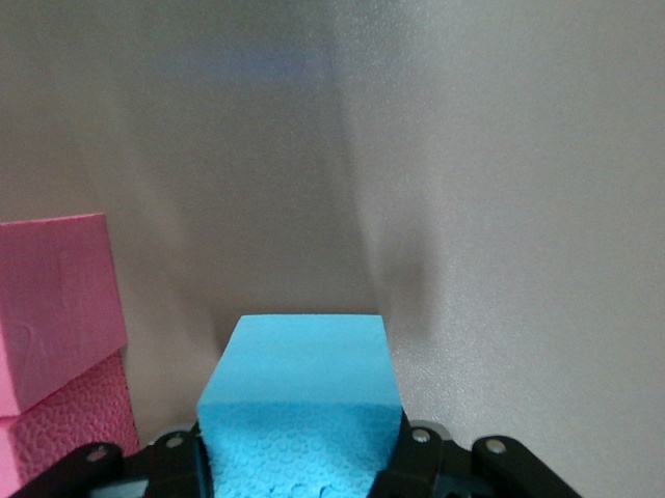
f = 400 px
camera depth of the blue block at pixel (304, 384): 4.7 inches
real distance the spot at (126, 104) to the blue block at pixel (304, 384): 5.3 inches
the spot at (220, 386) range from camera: 4.6 inches
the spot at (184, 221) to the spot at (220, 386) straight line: 3.2 inches
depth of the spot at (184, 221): 6.8 inches
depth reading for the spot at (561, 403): 6.9 inches
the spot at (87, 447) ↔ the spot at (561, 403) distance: 7.1 inches
